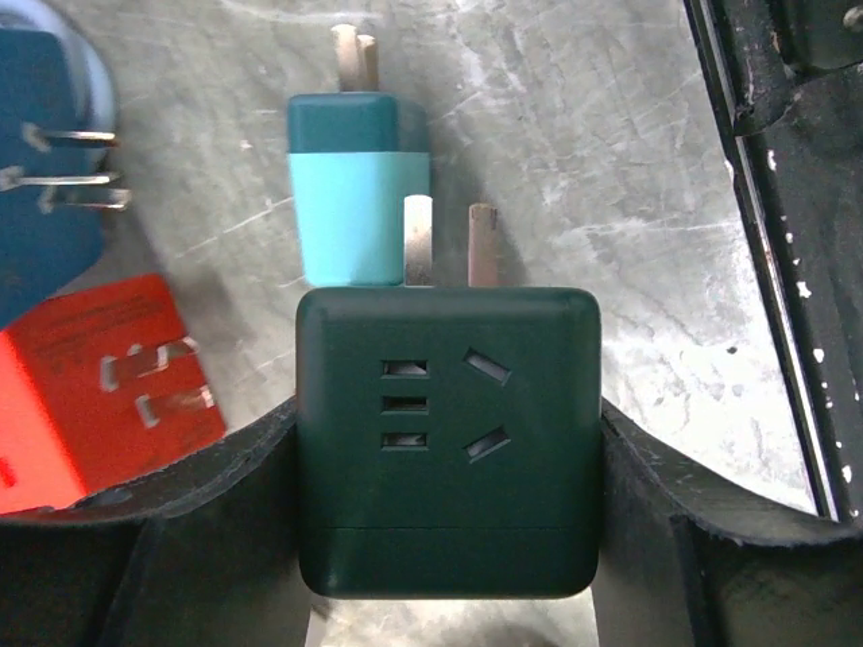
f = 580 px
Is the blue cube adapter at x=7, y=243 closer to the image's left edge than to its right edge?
Yes.
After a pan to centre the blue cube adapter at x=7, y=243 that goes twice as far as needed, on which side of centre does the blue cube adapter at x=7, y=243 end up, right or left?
Right.
